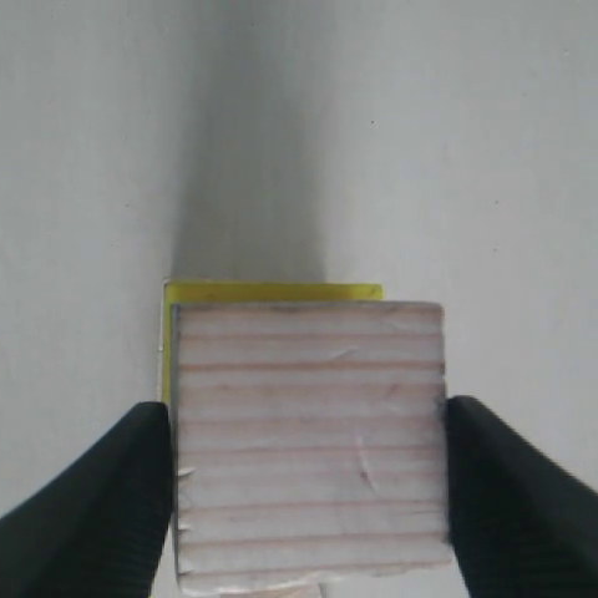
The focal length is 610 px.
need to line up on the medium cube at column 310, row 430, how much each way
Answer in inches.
0.0 inches right and 0.4 inches up
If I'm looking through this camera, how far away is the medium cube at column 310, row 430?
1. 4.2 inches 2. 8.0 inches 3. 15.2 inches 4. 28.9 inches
1.
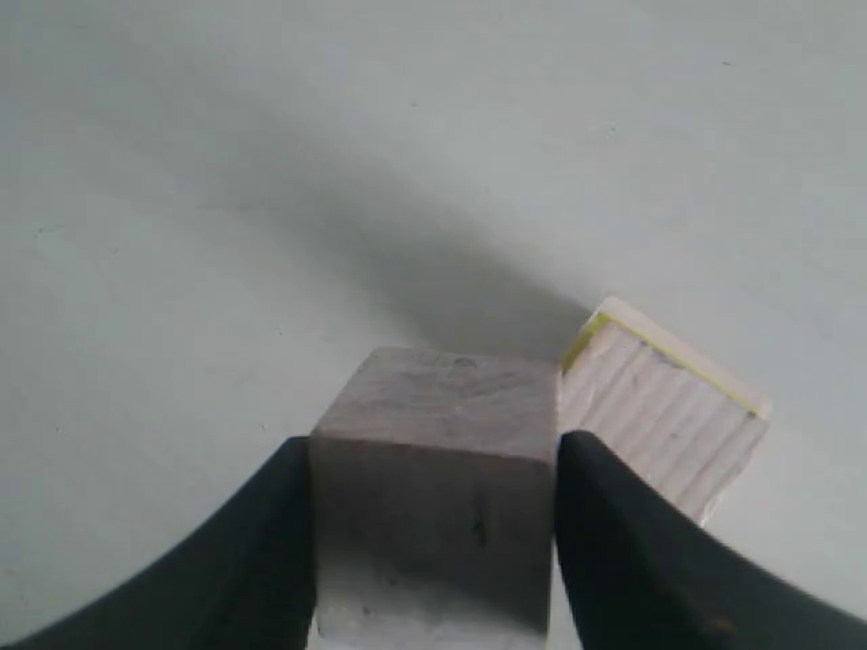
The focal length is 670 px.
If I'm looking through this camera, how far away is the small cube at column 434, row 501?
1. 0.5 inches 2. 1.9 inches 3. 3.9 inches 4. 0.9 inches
3.
